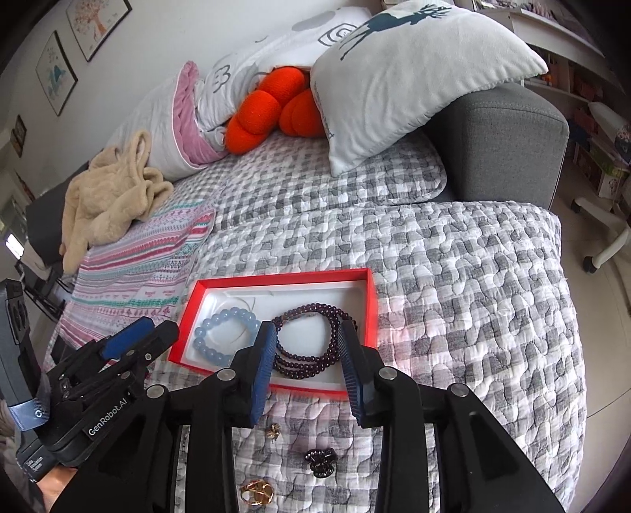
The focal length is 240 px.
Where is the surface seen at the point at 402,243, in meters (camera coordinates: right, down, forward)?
(0.103, -0.025, 0.252)

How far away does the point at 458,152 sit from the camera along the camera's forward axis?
0.26 meters

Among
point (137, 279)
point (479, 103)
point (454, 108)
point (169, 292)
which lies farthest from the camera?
point (137, 279)

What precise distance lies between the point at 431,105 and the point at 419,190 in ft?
0.43

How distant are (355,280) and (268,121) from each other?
22.97 inches

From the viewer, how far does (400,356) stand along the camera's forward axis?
0.18 m

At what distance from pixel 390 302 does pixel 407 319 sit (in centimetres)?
2.5

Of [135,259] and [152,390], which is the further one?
[135,259]

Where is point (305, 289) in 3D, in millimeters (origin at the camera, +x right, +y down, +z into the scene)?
(-2, 20, 205)

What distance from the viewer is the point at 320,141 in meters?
0.53

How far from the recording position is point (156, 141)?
68.1cm

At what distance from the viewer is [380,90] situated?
0.854 feet

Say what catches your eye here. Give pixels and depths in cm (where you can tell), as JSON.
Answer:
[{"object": "pale blue bead bracelet", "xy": [219, 336]}, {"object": "black clip", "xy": [322, 462], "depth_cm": 13.4}, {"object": "red box", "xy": [276, 278], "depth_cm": 21.2}, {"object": "coiled dark red bead bracelet", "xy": [318, 308]}, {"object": "gold earring", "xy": [274, 430], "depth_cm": 17.5}]

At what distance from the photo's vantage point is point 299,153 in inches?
20.33

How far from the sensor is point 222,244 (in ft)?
1.23

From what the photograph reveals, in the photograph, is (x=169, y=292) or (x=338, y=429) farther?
(x=169, y=292)

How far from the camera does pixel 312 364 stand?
169 millimetres

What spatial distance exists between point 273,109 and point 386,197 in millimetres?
440
